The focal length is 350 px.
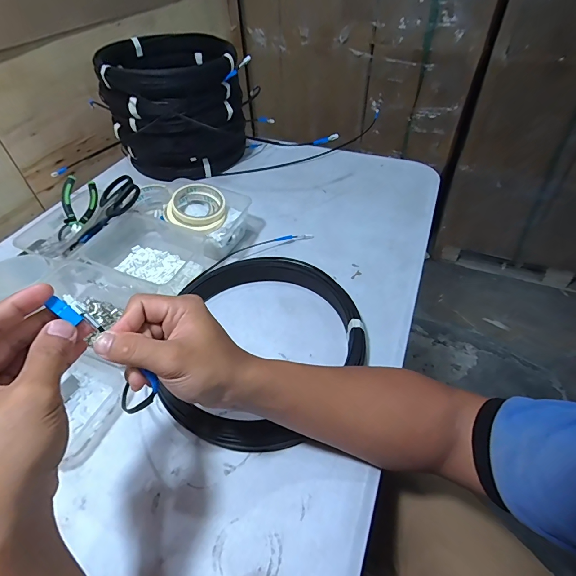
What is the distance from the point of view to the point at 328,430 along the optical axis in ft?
1.078

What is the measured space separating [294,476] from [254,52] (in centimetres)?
146.8

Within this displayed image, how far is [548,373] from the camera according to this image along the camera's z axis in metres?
1.183

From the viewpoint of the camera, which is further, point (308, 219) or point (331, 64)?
point (331, 64)

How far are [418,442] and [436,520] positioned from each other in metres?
0.195

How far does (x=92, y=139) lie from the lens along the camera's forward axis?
35.56 inches

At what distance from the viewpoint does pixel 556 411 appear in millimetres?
292

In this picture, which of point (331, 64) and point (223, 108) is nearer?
point (223, 108)

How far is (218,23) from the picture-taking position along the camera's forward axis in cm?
122.9

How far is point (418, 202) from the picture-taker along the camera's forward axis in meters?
0.683

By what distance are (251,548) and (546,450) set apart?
0.274 meters

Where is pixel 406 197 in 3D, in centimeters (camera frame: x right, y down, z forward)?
(24.0, -18.3, 69.7)

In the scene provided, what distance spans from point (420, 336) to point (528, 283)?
566mm

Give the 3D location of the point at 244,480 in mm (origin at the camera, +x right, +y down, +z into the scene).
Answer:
(-47, 208, 373)

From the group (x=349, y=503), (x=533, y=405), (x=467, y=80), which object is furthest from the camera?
(x=467, y=80)

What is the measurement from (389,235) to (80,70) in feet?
2.748

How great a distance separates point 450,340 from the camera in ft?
4.245

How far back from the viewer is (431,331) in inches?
52.03

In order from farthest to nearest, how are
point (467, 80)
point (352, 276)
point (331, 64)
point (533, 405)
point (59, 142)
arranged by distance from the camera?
point (331, 64)
point (467, 80)
point (59, 142)
point (352, 276)
point (533, 405)

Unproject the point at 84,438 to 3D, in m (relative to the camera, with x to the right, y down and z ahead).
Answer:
(-0.242, 0.179, 0.410)

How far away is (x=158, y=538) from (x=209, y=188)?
51.0cm

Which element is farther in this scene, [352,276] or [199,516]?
[352,276]

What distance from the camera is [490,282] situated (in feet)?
4.856
